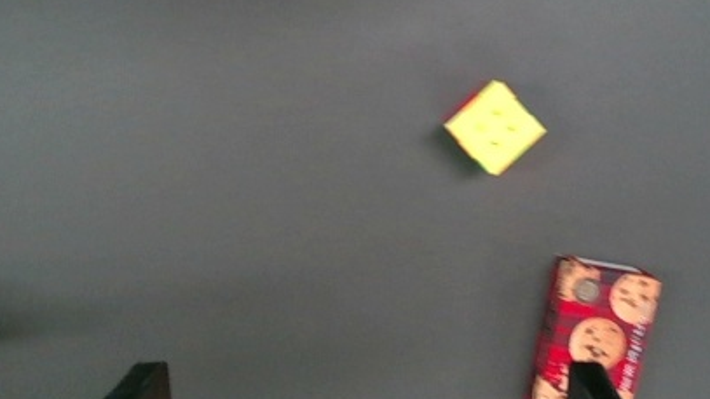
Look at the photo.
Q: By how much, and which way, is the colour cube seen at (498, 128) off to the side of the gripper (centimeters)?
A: My estimate is 8.4 centimeters right.
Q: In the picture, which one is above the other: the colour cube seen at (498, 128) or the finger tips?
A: In the picture, the colour cube seen at (498, 128) is above the finger tips.
